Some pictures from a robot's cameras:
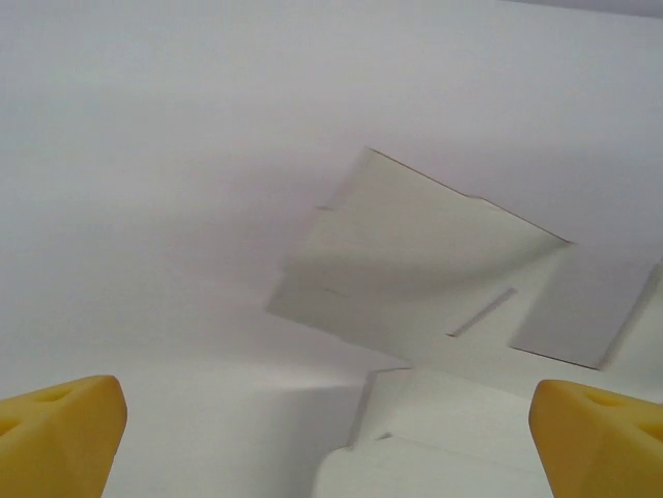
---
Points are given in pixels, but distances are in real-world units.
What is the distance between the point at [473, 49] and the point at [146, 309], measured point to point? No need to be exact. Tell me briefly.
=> Close to 430 millimeters.
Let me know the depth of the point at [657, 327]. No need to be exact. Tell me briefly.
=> About 340 millimeters.
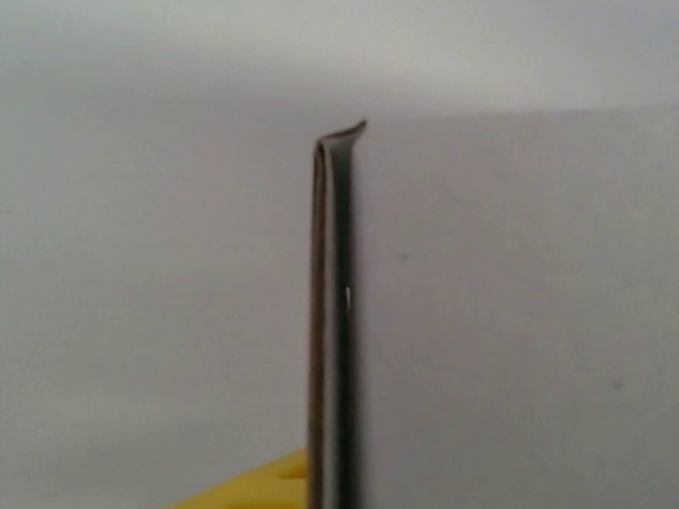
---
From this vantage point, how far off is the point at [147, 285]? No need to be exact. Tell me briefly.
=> It's roughly 218 millimeters from the lens.
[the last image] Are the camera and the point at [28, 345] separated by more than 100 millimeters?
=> yes
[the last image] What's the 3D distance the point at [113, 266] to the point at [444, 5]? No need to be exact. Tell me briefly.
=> It's about 243 millimeters.
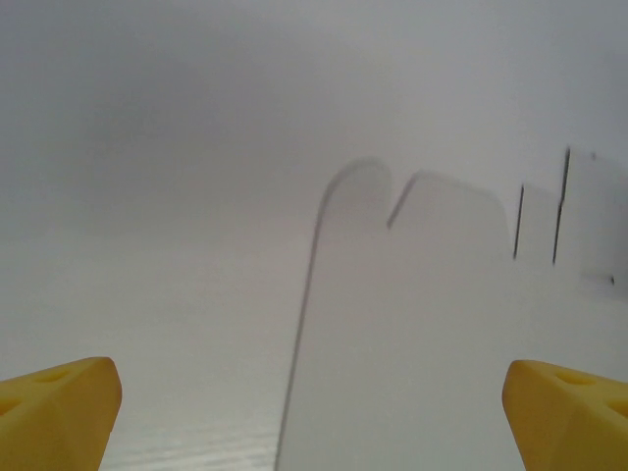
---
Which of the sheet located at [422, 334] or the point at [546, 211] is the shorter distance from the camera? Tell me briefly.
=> That's the sheet located at [422, 334].
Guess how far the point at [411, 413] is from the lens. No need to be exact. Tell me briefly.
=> Its depth is about 223 millimeters.
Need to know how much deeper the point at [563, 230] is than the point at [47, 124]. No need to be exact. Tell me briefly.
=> Approximately 140 millimeters.
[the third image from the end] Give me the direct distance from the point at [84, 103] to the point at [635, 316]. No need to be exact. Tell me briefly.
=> Estimated: 493 millimeters.
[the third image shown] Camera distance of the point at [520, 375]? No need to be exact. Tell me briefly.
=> Roughly 87 millimeters.
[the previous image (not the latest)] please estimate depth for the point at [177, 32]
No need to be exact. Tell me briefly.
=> Somewhere near 267 millimeters.
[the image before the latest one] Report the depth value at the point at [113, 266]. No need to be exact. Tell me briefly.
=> 217 millimeters from the camera.
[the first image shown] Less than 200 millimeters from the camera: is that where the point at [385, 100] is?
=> no
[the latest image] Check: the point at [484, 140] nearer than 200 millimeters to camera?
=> no
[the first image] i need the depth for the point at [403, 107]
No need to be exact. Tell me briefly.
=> It's roughly 393 millimeters from the lens.
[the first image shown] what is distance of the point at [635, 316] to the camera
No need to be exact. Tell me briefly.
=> The camera is 341 millimeters from the point at [635, 316].
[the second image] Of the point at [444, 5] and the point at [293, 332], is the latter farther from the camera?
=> no
